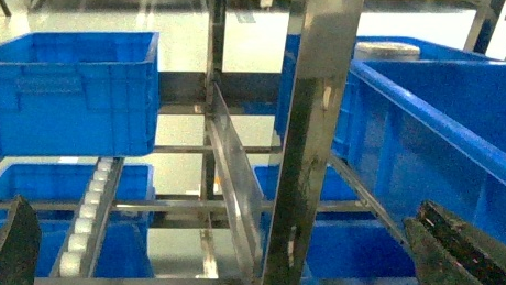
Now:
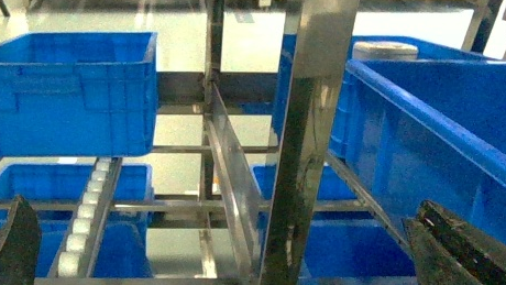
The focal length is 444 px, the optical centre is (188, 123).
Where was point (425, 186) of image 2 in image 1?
[427, 187]
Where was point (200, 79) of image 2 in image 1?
[202, 79]
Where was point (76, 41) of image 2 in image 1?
[78, 41]
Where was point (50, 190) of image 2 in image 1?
[51, 190]
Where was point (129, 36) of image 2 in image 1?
[130, 36]
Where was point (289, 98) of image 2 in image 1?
[293, 99]
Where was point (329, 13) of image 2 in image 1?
[333, 14]
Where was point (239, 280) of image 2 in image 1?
[241, 280]
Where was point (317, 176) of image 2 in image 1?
[320, 177]
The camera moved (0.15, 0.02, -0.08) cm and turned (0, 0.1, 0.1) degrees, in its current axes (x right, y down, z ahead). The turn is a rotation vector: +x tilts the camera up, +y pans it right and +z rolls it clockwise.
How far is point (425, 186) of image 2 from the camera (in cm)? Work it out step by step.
In image 1: (427, 187)
Lens distortion: small
Without the rotation = (427, 187) rotated by (0, -0.1, -0.1) degrees = (426, 187)
Disparity in x = 426 - 425 = 1 px, too small to triangulate
Estimated depth ~ 48.1 cm
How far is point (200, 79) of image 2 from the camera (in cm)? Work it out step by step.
In image 1: (202, 79)
Lens distortion: small
Without the rotation = (202, 79) rotated by (0, -0.1, -0.1) degrees = (201, 79)
Disparity in x = 201 - 200 = 1 px, too small to triangulate
Estimated depth ~ 112.5 cm
